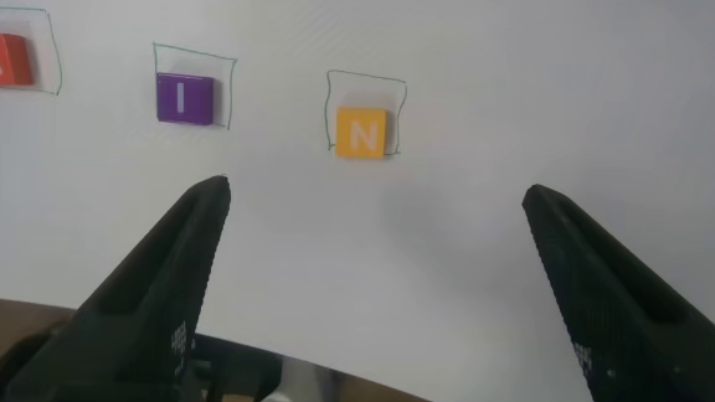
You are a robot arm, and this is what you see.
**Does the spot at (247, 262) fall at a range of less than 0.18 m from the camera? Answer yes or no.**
No.

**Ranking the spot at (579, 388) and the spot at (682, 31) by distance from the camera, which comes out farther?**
The spot at (579, 388).

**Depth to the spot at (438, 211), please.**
0.278 m.

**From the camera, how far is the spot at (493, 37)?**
0.249 m.

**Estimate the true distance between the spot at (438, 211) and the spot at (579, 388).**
0.187 m.

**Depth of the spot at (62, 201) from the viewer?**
0.276 m.

